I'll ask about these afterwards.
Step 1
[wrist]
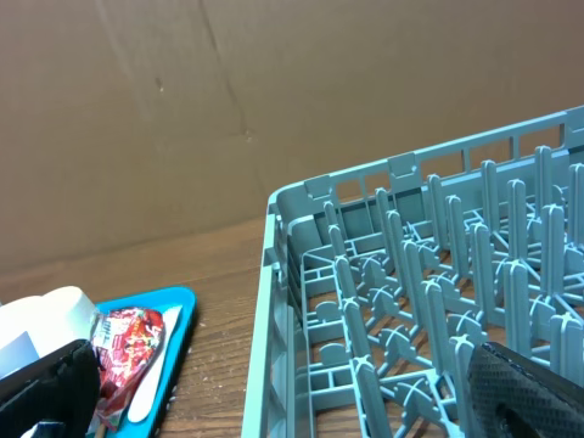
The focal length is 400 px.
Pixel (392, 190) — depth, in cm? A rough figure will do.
43
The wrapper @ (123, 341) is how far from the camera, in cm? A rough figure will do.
38
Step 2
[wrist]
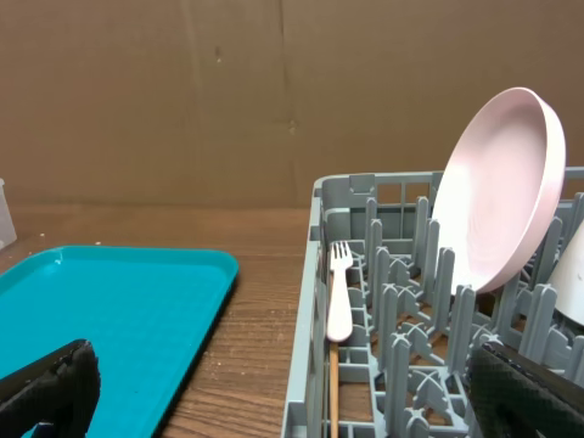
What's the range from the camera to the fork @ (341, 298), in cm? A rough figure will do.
37
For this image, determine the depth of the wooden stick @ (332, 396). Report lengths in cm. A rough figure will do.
28
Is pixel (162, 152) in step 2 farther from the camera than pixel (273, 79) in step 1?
yes
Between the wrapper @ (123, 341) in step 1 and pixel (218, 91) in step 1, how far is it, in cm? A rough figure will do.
36
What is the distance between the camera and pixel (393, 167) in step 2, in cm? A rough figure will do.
59
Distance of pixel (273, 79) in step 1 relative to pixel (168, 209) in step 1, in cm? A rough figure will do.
28
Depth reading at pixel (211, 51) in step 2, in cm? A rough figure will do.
57
